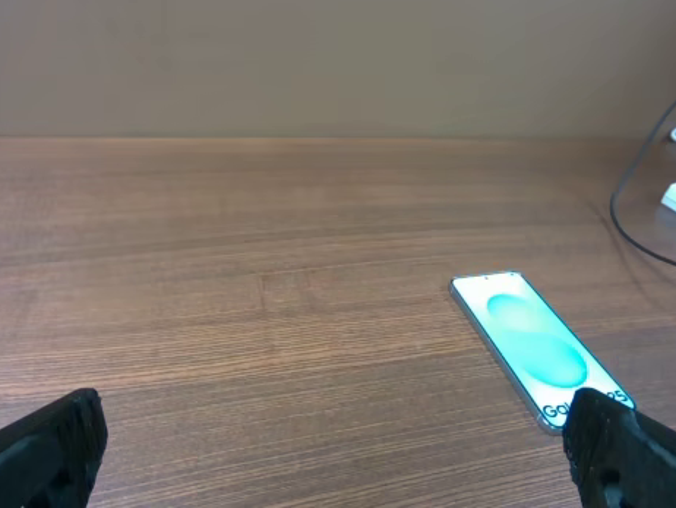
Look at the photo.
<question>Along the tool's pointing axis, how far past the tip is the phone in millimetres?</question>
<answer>191 millimetres.</answer>
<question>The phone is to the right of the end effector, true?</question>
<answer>Yes.</answer>
